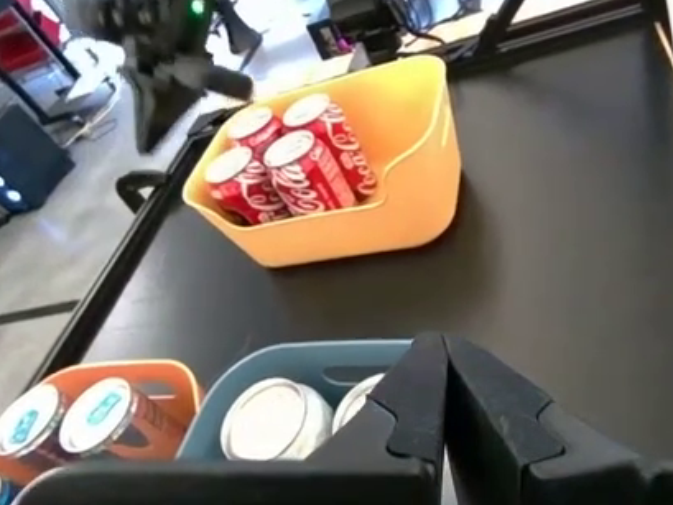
From the camera's viewpoint, the closer of pixel (x=106, y=430) and pixel (x=272, y=213) is pixel (x=106, y=430).
From the camera's viewpoint, the closer of pixel (x=53, y=204) and pixel (x=153, y=99) is pixel (x=153, y=99).
From the camera's viewpoint, the closer of pixel (x=20, y=408) and pixel (x=515, y=389) is pixel (x=515, y=389).
Pixel (x=122, y=231) has a depth from the camera of 110.7 inches.
The distance separating pixel (x=153, y=99) and pixel (x=20, y=408) is roughly 10.3 inches.
In the real scene, pixel (x=106, y=430) and pixel (x=272, y=213) are separated by 10.8 inches, point to point.
distance from pixel (x=53, y=204) to pixel (x=122, y=231) is roughly 36.7 inches
